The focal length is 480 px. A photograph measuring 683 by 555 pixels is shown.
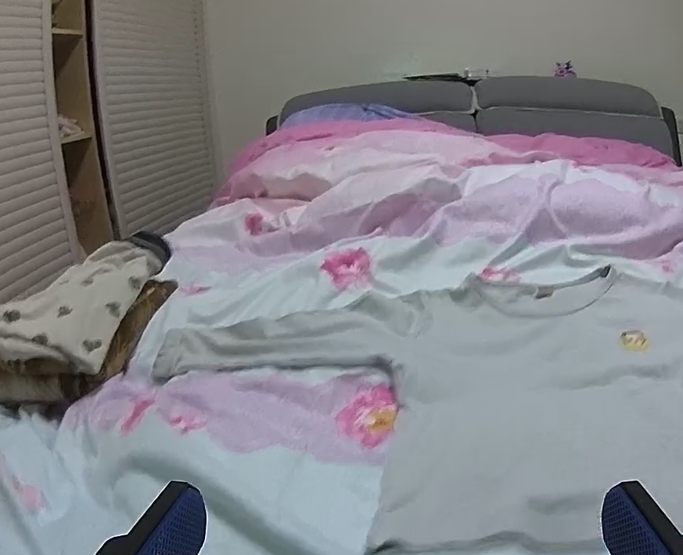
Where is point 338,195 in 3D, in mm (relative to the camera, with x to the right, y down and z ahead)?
(-7, -137, 794)

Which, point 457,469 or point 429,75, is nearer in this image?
point 457,469

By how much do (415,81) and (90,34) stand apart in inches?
56.38

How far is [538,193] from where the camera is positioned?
0.618m

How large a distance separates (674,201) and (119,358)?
818 mm

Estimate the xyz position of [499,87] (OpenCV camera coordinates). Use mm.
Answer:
(694, -901, 2020)

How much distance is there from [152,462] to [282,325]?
0.236 meters

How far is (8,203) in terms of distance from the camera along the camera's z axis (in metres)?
1.245

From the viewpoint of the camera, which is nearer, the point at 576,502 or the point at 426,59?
the point at 576,502

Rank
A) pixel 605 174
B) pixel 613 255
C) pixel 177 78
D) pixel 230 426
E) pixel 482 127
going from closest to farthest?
pixel 230 426 < pixel 613 255 < pixel 605 174 < pixel 482 127 < pixel 177 78

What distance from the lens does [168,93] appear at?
6.985 feet

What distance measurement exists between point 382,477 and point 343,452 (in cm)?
5.7

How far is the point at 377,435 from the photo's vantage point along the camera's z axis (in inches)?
14.92

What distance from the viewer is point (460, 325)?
0.496 metres

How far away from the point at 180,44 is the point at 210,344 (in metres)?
2.199

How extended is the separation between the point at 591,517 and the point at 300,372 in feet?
0.979

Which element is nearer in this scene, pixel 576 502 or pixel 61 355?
pixel 576 502

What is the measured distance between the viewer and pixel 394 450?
1.110 feet

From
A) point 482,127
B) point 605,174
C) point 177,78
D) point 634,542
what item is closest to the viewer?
point 634,542

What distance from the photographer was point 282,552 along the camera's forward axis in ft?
0.757

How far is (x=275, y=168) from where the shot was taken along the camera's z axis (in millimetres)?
999

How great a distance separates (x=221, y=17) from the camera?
2.355 m

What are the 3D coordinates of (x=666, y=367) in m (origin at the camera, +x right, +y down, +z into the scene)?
(0.302, 0.076, 0.369)
